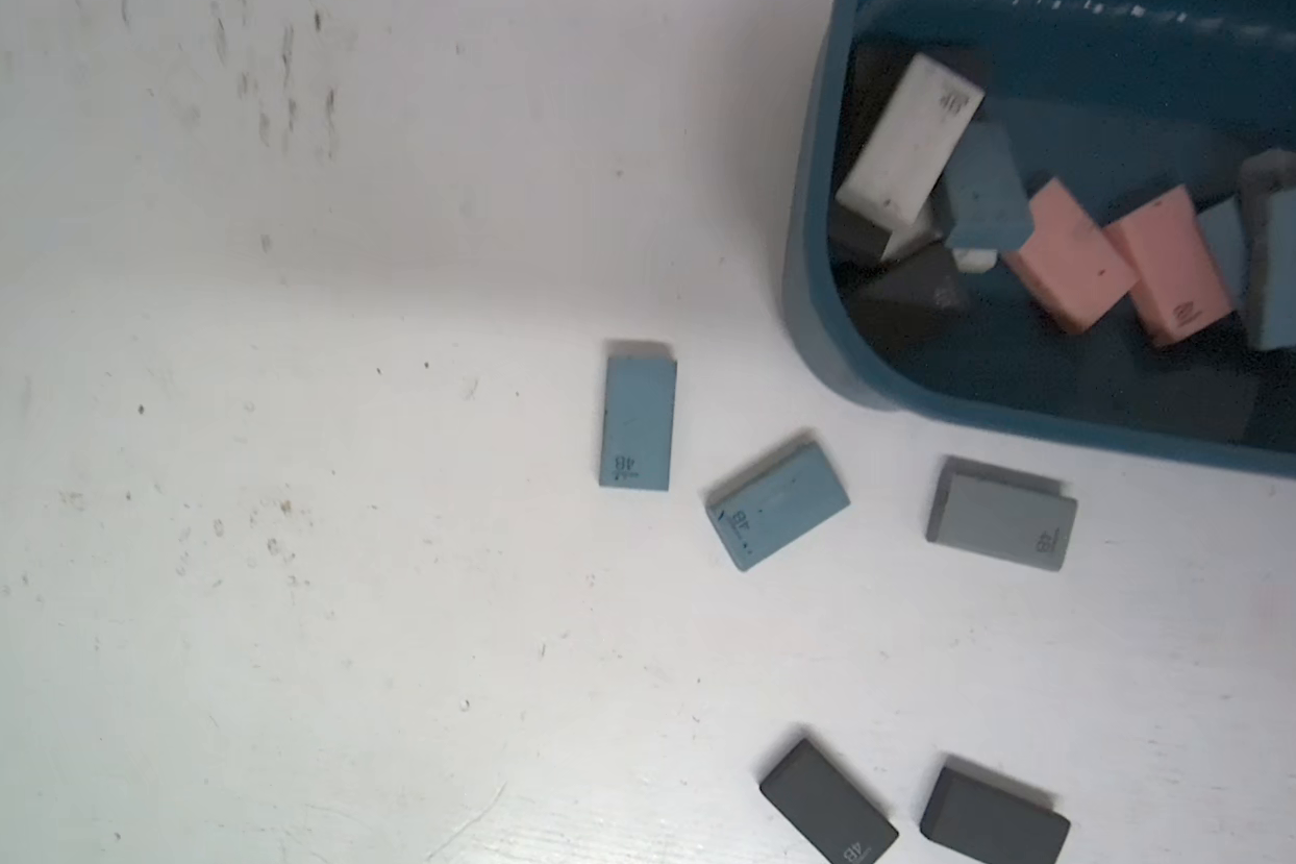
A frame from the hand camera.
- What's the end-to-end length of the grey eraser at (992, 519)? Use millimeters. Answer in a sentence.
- Along its longest axis, the grey eraser at (992, 519) measures 47 mm.
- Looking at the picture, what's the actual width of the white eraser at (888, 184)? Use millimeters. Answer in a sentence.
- The real width of the white eraser at (888, 184) is roughly 25 mm.
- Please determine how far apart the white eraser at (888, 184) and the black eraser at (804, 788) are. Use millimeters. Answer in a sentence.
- In the real scene, the white eraser at (888, 184) and the black eraser at (804, 788) are separated by 192 mm, point to point.
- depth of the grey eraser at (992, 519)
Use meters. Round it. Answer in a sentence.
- The camera sees the grey eraser at (992, 519) at a depth of 0.25 m.
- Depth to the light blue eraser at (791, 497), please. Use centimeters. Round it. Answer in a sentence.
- The light blue eraser at (791, 497) lies at roughly 25 cm from the camera.
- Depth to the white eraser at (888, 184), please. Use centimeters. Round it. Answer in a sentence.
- Seen from the camera, the white eraser at (888, 184) lies at a depth of 22 cm.
